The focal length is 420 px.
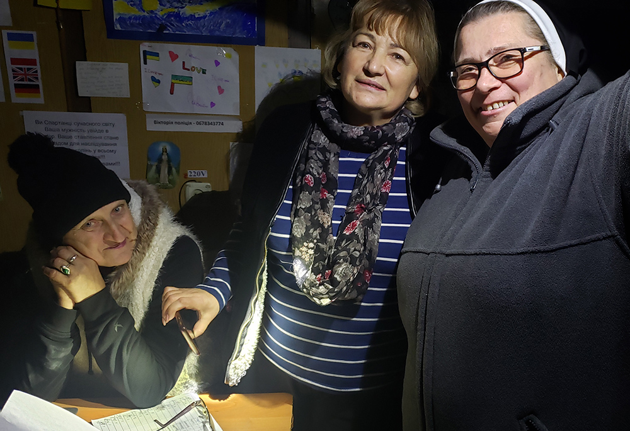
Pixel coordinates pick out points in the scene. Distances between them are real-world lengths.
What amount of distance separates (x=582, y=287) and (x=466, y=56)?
0.54 meters

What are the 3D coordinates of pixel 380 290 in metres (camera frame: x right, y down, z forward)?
(0.20, 0.23, 1.29)

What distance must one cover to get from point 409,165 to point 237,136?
0.54 meters

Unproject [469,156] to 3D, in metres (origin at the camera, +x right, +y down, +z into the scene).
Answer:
(0.38, -0.14, 1.03)

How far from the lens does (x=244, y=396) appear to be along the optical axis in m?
1.47

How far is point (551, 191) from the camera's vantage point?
804 mm

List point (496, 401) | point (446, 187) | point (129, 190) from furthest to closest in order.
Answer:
point (129, 190)
point (446, 187)
point (496, 401)

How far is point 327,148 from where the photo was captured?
1.29 metres

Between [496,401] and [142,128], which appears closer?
[496,401]

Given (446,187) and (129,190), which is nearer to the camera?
(446,187)

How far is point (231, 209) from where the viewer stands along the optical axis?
139cm

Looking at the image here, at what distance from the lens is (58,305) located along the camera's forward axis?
1346mm

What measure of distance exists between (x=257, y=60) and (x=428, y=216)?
69 centimetres

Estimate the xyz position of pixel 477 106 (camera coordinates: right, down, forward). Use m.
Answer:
(0.37, -0.25, 0.98)

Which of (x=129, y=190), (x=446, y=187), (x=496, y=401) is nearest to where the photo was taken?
(x=496, y=401)

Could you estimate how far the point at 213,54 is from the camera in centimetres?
126

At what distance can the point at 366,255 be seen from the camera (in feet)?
4.02

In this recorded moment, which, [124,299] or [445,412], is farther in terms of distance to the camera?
[124,299]

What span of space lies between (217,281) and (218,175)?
353mm

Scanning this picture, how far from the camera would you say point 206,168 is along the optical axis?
135 cm

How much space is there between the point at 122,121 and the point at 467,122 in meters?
1.01

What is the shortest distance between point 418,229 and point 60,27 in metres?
1.16

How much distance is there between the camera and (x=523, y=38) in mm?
883
